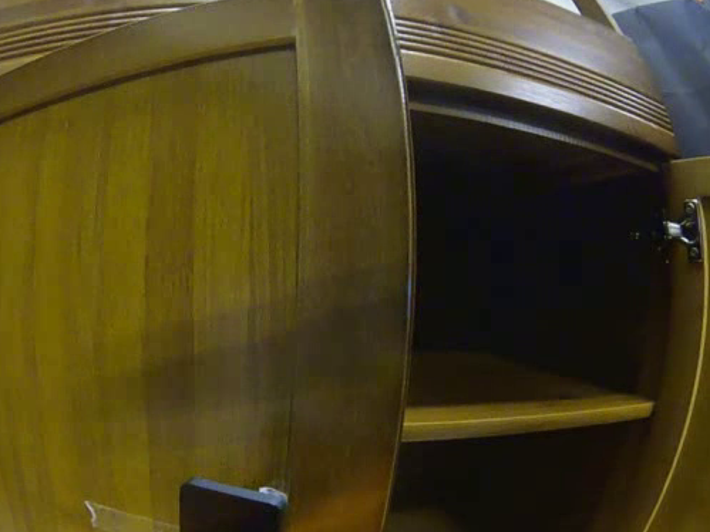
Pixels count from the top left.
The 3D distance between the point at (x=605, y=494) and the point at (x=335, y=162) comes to 0.394 meters.
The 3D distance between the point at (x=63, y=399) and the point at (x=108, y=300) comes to 0.051 meters.
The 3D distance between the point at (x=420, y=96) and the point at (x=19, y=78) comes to 0.209 meters.
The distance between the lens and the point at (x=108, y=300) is 0.139 meters.
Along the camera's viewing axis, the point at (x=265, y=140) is 0.136 meters out.
